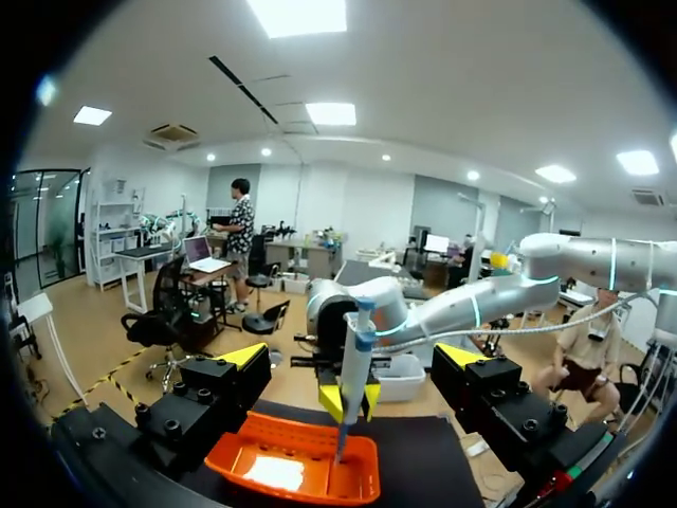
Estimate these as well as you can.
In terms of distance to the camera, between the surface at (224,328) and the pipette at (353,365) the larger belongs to the surface at (224,328).
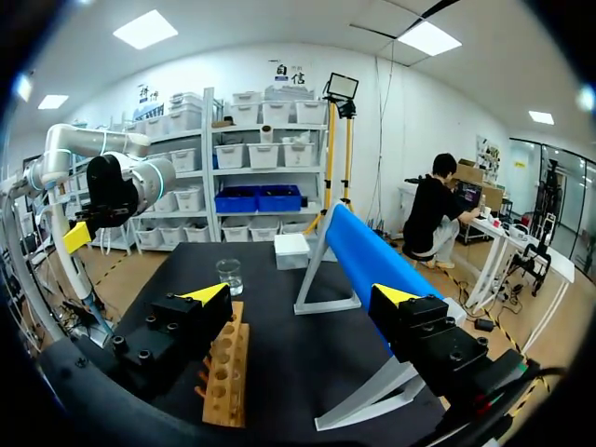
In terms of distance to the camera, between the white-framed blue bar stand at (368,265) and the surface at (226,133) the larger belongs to the surface at (226,133).
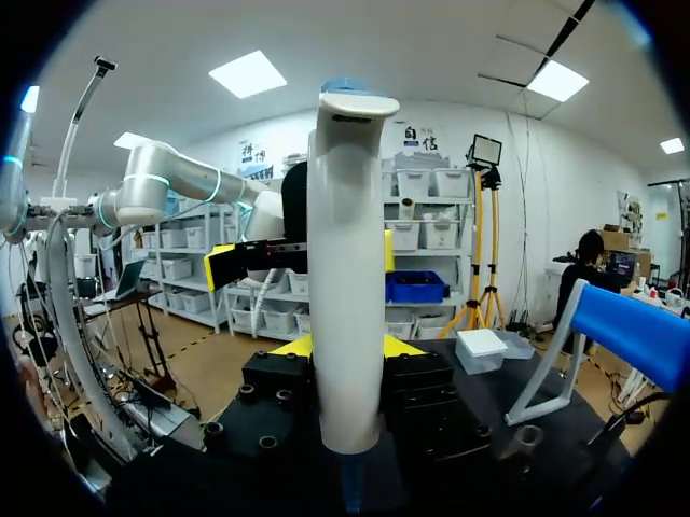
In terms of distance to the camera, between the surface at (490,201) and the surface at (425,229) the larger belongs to the surface at (490,201).
